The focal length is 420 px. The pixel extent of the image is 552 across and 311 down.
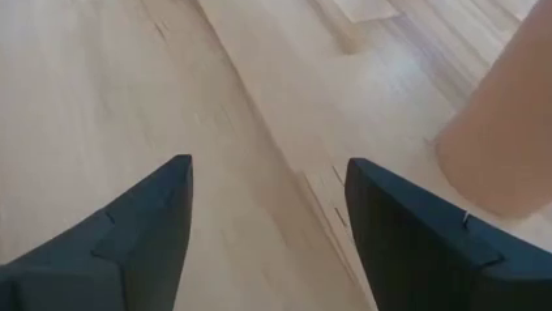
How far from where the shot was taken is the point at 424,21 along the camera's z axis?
11.73 inches

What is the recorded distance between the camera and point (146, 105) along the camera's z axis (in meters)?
0.205

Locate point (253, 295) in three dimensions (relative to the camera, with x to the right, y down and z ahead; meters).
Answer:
(-0.009, 0.054, 0.166)

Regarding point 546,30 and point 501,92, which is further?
point 501,92

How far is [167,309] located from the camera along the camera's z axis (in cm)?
8.5

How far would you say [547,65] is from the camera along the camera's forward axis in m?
0.164

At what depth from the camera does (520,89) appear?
17.8 centimetres

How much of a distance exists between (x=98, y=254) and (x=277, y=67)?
0.194 meters

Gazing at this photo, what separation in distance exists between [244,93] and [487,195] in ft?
0.419

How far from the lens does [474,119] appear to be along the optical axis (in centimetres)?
20.3

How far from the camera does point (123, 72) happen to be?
213mm

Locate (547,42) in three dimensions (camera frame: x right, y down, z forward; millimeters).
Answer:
(100, -42, 163)

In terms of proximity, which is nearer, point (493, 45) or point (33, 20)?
point (33, 20)

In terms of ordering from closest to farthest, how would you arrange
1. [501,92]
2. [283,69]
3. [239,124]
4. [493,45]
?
[501,92] < [239,124] < [283,69] < [493,45]

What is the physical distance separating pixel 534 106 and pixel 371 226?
0.387 feet

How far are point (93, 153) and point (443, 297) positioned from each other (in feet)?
0.518

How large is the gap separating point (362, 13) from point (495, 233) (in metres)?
0.242

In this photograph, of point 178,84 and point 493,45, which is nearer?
point 178,84

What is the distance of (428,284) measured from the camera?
0.242ft

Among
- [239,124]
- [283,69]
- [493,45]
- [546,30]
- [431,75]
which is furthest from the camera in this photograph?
[493,45]

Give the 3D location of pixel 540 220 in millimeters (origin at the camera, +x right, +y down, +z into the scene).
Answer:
(129, 31, 220)

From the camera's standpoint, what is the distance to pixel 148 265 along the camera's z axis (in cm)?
6.9
